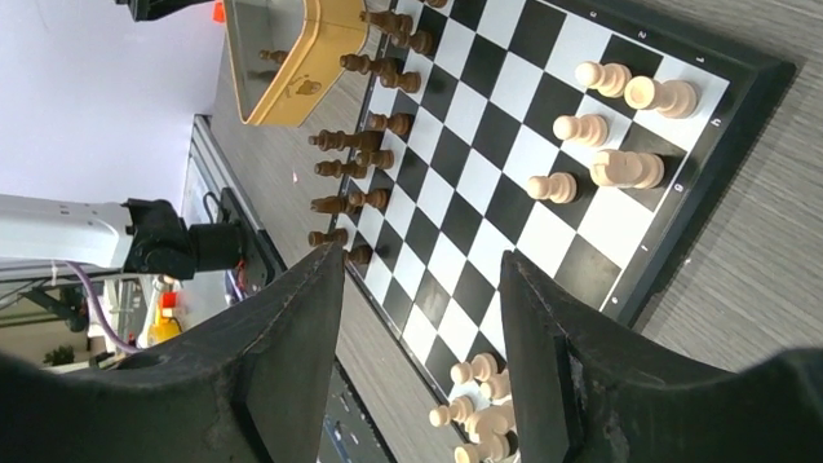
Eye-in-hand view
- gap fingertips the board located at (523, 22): 213 mm
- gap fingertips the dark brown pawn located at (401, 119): 268 mm
